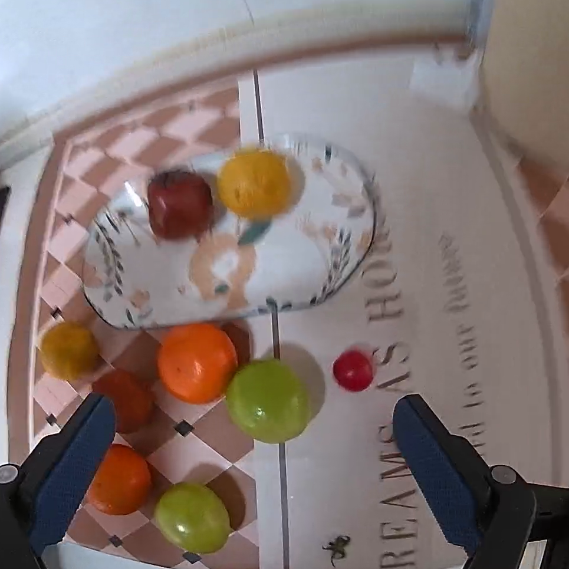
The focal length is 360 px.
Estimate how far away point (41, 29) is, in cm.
30.0
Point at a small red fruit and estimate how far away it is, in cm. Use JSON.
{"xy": [353, 371], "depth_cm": 23.8}
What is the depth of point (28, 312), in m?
0.385
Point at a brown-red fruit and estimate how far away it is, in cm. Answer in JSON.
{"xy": [129, 400], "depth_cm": 26.6}
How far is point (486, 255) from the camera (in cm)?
24.8
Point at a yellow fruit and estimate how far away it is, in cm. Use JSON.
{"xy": [254, 183], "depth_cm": 25.9}
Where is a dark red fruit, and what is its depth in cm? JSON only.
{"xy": [180, 206], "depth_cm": 27.8}
